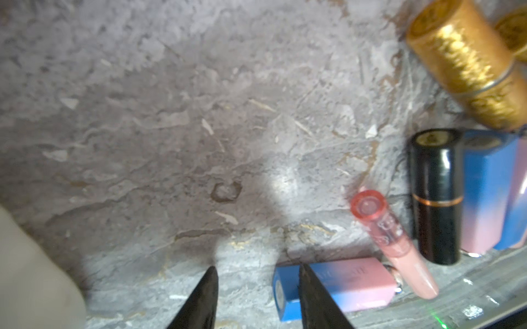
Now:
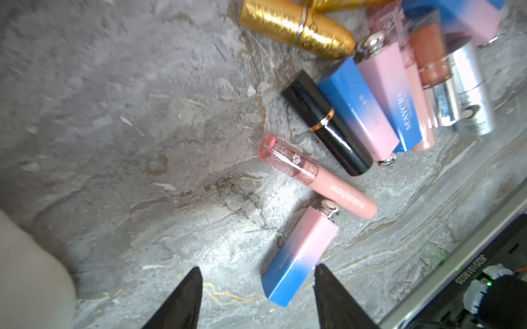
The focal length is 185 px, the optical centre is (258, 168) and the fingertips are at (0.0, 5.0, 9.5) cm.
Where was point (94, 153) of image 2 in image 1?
[152, 158]
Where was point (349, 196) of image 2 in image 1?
[424, 276]
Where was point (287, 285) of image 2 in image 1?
out of view
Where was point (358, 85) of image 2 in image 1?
[504, 174]
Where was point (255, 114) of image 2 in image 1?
[362, 161]
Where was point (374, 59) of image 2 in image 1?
out of view
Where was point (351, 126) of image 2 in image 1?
[464, 213]
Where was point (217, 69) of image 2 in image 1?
[347, 92]
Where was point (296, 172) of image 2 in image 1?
[388, 244]
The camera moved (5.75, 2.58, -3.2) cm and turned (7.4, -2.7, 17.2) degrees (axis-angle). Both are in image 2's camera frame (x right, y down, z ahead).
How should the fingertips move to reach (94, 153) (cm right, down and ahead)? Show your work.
Same point in image 1: (152, 158)
Lens distortion: small
Corrected for the turn = (152, 158) rotated by (-7.4, 2.7, -17.2) degrees = (167, 212)
Shift in x = 167 − 94 = 73 px
Pixels from centre = 167 − 258 = -91 px
Depth = (focal length × move right − pixels from centre × move ahead) ÷ shift = (185 × 5.75 − (-91) × (-3.2)) ÷ 73 = (1063.75 − 291.2) ÷ 73 = 772.55 ÷ 73 = 10.6 cm
Right of the camera = (x − centre x) × depth ÷ focal length = (94 − 258) × 10.6 ÷ 185 = -9.4 cm
Down from the camera = (y − centre y) × depth ÷ focal length = (153 − 168) × 10.6 ÷ 185 = -0.9 cm
Offset = (right, down, depth) − fingertips = (-9.4, -0.9, 10.6) − (0.0, 5.0, 9.5) = (-9.4, -5.9, 1.1) cm
Would the fingertips close on that exact spot? no
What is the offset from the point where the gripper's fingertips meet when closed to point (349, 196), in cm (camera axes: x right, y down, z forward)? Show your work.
Same point in image 1: (424, 276)
Lens distortion: small
Corrected for the turn = (424, 276) rotated by (-7.4, 2.7, -17.2) degrees = (485, 252)
Shift in x = 485 − 349 = 136 px
Pixels from centre = 485 − 258 = 227 px
Depth = (focal length × move right − pixels from centre × move ahead) ÷ shift = (185 × 5.75 − 227 × (-3.2)) ÷ 136 = (1063.75 − (-726.4)) ÷ 136 = 1790.15 ÷ 136 = 13.2 cm
Right of the camera = (x − centre x) × depth ÷ focal length = (349 − 258) × 13.2 ÷ 185 = 6.5 cm
Down from the camera = (y − centre y) × depth ÷ focal length = (196 − 168) × 13.2 ÷ 185 = 2.0 cm
Offset = (right, down, depth) − fingertips = (6.5, 2.0, 13.2) − (0.0, 5.0, 9.5) = (6.5, -3.0, 3.7) cm
Would the fingertips close on that exact spot? no
